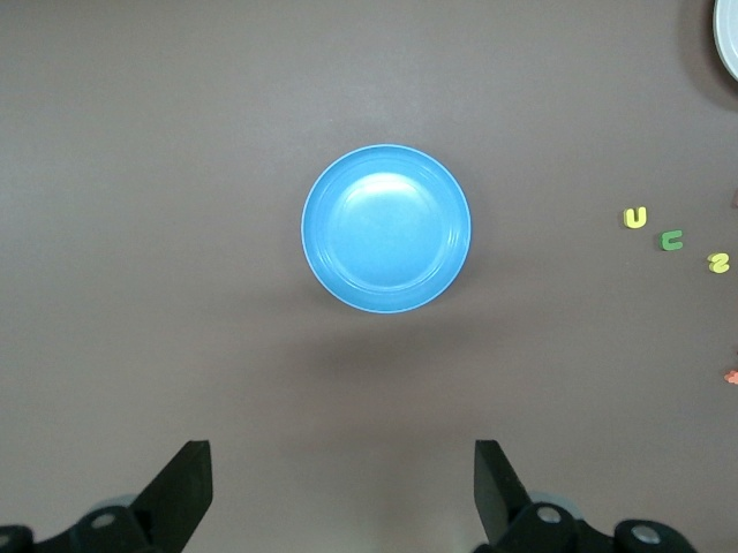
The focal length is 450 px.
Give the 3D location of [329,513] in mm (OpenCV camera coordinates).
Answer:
(-61, 328, 628)

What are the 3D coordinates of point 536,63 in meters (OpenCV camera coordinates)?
(0.186, -0.248, 0.504)

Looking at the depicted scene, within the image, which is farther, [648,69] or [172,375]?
[172,375]

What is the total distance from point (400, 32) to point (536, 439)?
21.20 inches

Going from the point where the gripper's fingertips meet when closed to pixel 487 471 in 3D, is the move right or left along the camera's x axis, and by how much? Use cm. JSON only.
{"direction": "right", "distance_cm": 4.5}

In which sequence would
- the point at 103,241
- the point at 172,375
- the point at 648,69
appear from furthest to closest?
the point at 172,375 → the point at 103,241 → the point at 648,69

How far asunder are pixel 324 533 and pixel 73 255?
0.506 metres

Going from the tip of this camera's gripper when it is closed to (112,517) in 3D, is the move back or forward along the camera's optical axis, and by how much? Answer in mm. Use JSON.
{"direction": "back", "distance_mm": 61}

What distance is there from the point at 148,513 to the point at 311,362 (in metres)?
0.471

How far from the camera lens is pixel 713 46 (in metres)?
0.499

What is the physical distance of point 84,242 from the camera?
1.807 feet

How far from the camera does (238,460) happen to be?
0.612 metres

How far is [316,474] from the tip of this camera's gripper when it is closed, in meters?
0.500

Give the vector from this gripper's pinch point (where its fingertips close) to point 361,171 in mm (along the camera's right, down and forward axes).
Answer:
(-3, -192, 358)

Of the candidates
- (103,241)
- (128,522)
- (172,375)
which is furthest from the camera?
(172,375)

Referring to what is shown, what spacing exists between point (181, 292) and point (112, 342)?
0.391ft

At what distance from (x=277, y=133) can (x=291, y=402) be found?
343mm

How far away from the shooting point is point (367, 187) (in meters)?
0.529

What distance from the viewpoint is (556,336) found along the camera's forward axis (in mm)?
571

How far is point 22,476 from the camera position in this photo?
0.620m

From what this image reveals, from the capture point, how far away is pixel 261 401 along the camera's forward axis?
59.3cm

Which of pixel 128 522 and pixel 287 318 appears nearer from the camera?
pixel 128 522

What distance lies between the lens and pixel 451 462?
0.609 metres

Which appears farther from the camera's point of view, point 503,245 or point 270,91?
point 503,245

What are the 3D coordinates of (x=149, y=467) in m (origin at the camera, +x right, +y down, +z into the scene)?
(-0.310, 0.258, 0.616)

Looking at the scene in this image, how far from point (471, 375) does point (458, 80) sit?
36.1 centimetres

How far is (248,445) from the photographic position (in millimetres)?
607
